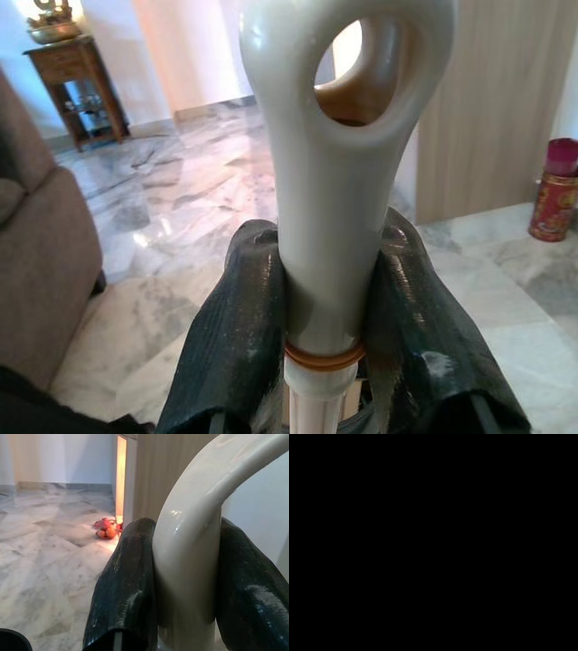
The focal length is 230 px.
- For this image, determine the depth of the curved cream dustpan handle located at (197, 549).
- Roughly 2 in
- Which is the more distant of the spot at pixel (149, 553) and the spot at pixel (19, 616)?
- The spot at pixel (19, 616)
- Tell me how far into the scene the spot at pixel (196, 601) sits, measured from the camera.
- Roughly 3 in
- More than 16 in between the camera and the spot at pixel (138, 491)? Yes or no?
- Yes
